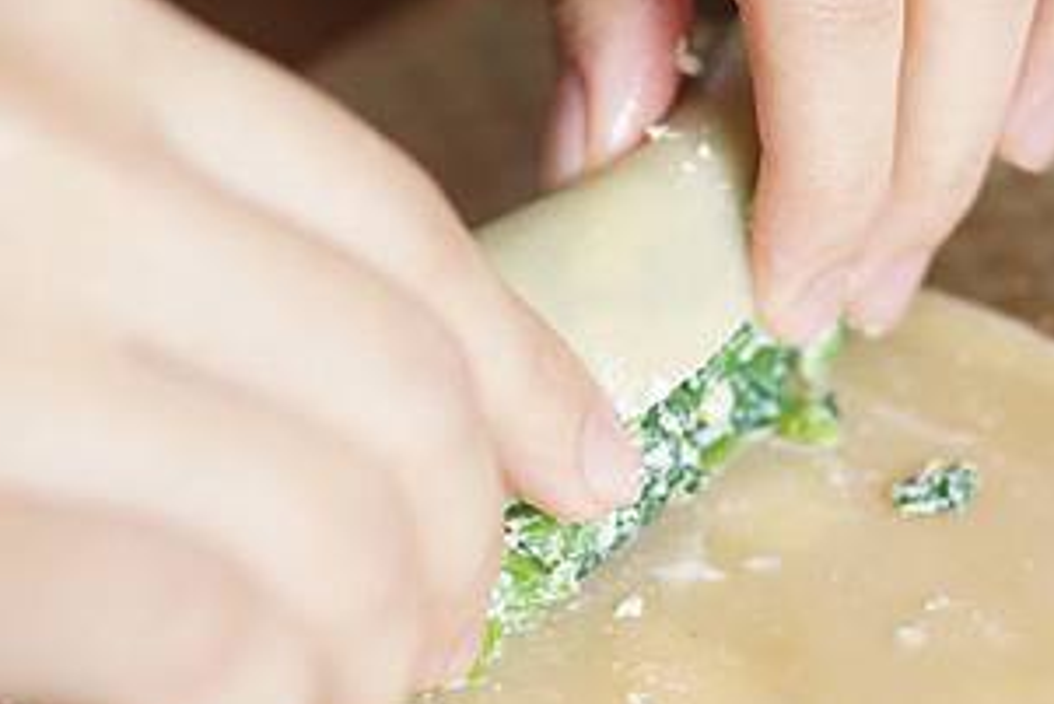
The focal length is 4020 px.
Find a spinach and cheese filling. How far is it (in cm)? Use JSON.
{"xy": [667, 467], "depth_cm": 39.4}
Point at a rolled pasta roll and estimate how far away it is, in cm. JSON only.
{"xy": [656, 334], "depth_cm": 38.3}
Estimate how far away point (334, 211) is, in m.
0.31
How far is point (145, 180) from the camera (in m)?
0.30
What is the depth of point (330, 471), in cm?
30.6
